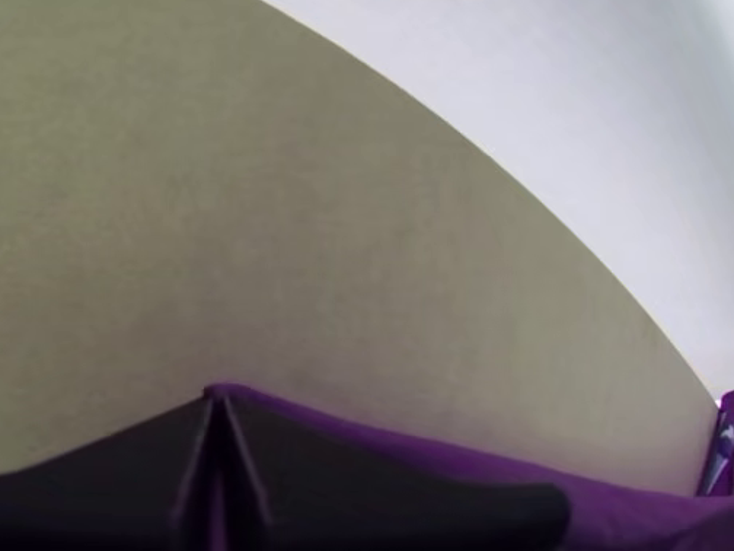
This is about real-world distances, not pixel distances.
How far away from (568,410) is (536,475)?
0.05 metres

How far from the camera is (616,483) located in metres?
0.32

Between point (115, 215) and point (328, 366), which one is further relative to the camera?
point (328, 366)

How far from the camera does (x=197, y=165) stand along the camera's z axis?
0.16 m

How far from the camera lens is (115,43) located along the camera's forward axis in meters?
0.14

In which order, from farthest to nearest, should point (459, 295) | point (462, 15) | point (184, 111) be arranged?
point (462, 15)
point (459, 295)
point (184, 111)

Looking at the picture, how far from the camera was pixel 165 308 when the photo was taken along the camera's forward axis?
0.479 ft

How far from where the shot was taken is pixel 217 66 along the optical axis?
16.8cm

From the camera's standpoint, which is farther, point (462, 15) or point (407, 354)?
point (462, 15)

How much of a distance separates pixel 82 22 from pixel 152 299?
0.335ft

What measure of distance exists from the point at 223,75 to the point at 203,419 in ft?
0.44

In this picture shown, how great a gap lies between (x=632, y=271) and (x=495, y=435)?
0.33 m

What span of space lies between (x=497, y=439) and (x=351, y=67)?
18.4 centimetres

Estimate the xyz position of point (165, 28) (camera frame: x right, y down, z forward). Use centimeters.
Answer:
(-6.8, -9.2, 15.7)

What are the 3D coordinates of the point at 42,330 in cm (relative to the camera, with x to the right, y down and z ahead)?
(-9.2, 1.6, 12.2)

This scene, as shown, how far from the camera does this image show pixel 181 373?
0.480ft

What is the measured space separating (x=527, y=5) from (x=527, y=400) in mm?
215

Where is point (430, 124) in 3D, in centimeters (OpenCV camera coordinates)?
(3.3, -7.0, 23.2)

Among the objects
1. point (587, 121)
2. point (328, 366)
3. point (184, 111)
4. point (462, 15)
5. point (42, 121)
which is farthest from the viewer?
point (587, 121)

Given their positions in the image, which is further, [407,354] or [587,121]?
[587,121]

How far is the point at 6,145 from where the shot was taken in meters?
0.12

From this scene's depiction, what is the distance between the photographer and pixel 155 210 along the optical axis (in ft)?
0.48

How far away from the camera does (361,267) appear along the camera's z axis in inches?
7.64
